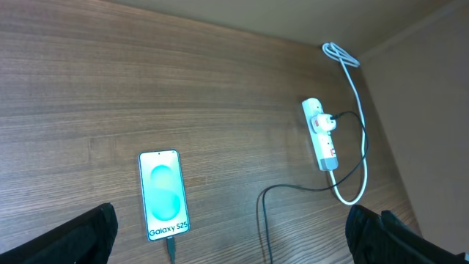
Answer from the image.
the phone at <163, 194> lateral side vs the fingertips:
Left
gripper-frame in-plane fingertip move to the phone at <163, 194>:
Left 121 mm; down 201 mm
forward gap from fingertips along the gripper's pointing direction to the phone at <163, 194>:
245 mm
